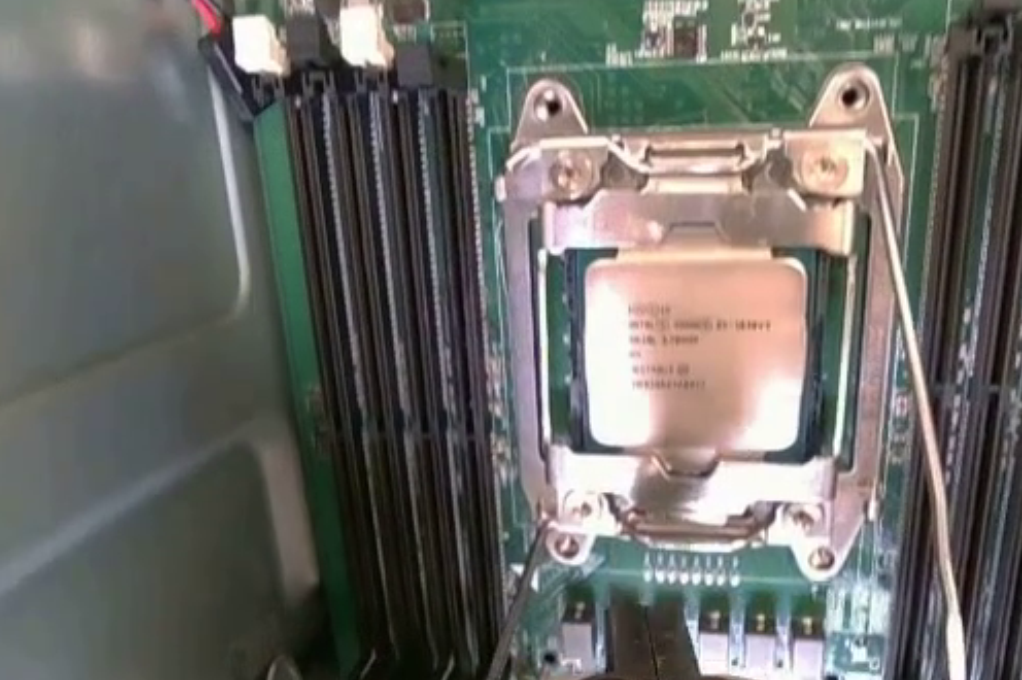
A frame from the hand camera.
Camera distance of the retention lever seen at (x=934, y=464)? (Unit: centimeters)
15.9 cm
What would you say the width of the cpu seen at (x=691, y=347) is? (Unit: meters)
0.043 m
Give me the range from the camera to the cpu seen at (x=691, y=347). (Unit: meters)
0.158 m
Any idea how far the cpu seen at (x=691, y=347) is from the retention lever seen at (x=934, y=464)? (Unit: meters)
0.053 m
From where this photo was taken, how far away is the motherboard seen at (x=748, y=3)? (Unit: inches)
5.7 in
